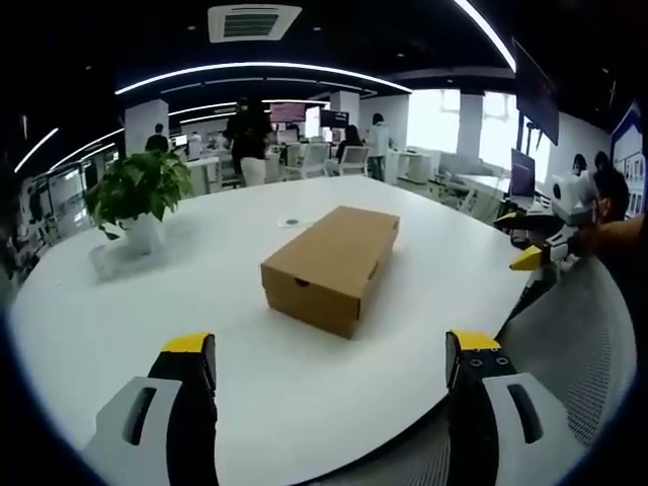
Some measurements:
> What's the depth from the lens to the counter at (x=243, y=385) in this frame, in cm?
Approximately 21.3cm
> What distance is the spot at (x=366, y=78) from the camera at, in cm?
Approximately 409.7cm
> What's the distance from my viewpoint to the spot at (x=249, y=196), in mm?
Approximately 927mm
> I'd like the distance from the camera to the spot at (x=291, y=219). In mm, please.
Approximately 686mm
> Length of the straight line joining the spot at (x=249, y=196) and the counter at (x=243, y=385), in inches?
Approximately 33.7in
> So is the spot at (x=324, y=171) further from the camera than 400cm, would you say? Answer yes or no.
No
